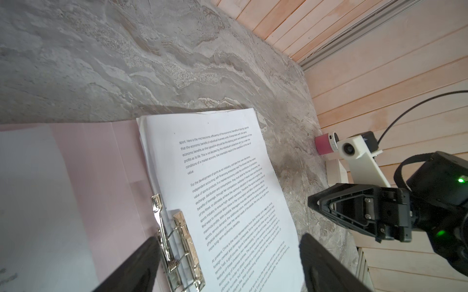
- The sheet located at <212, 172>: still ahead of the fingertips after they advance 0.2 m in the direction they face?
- No
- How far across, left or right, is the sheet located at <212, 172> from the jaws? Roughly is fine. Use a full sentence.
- The TCP must translate sideways to align with the sheet located at <212, 172>, by 0.02 m left.
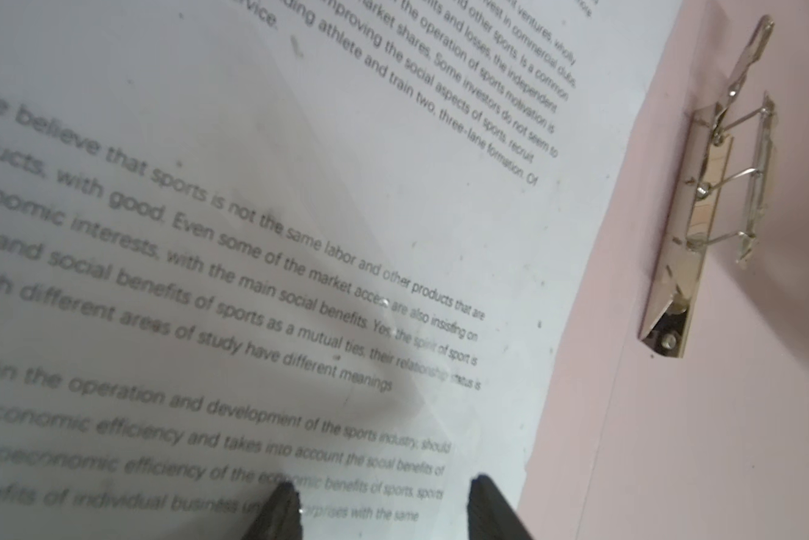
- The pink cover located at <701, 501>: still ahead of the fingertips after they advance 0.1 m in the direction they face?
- No
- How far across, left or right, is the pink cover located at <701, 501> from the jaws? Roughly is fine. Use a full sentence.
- The TCP must translate sideways to align with the pink cover located at <701, 501>, by 0.15 m right.
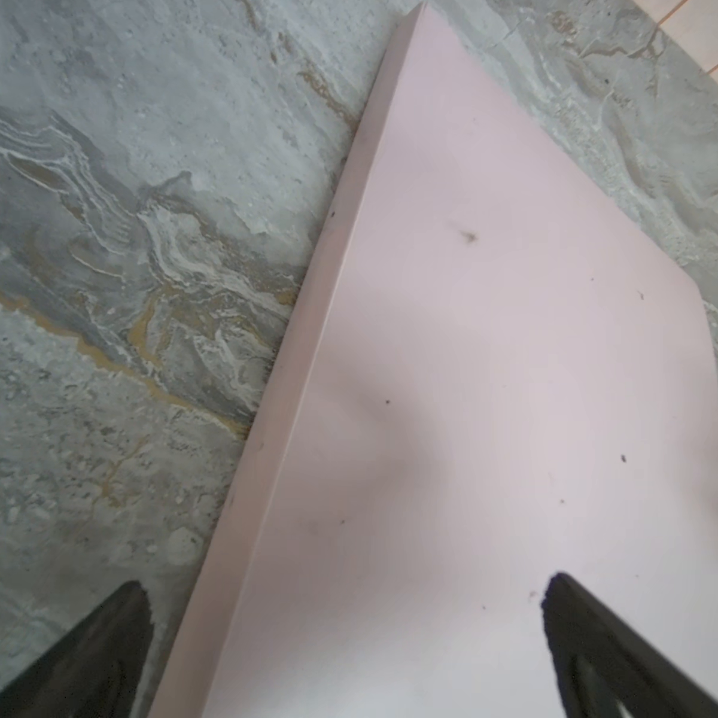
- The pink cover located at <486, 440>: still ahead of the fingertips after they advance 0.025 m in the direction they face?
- Yes
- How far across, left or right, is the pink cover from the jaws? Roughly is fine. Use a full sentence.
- The TCP must translate sideways to align with the pink cover, by 0.05 m right.
